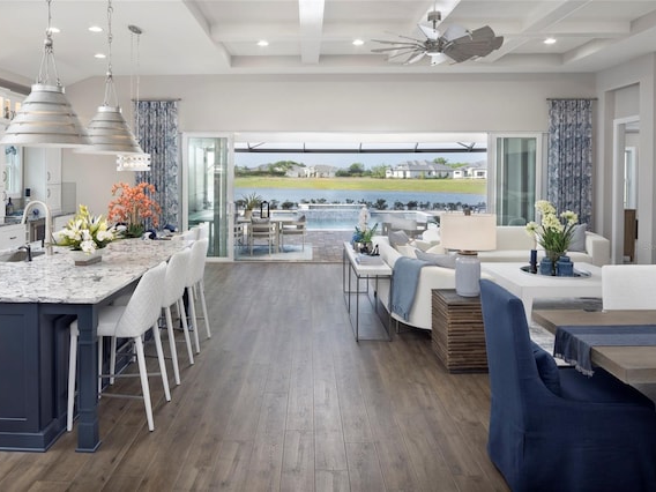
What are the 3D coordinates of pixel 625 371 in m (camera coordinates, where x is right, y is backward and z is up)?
(1.08, -2.20, -0.45)

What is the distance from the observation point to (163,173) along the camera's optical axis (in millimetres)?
9789

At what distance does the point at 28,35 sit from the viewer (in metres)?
6.89

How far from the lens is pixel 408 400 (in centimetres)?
385

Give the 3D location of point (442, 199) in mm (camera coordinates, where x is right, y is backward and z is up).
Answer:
(4586, -24134, 1869)

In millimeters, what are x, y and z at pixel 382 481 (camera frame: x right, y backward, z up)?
(253, -2781, -1084)

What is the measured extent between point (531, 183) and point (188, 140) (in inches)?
226

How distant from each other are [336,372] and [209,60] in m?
5.80

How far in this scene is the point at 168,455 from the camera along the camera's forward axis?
302 cm

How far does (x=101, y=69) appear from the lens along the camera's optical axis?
30.4 feet

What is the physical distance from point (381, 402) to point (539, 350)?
1337 millimetres

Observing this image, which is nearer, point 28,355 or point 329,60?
point 28,355

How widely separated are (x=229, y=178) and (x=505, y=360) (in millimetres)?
8074

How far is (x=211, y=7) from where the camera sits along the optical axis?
21.8 feet

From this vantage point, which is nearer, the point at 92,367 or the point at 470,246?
the point at 92,367

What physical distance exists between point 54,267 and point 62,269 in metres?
0.12

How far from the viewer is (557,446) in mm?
2594

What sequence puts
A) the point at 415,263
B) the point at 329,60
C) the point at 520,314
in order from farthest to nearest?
1. the point at 329,60
2. the point at 415,263
3. the point at 520,314

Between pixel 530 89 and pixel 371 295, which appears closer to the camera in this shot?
pixel 371 295

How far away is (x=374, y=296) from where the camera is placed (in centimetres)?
715

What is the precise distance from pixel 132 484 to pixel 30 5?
5.04 metres

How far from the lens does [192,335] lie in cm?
535

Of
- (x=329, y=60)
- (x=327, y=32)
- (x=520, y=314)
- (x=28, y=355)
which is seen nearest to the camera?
(x=520, y=314)
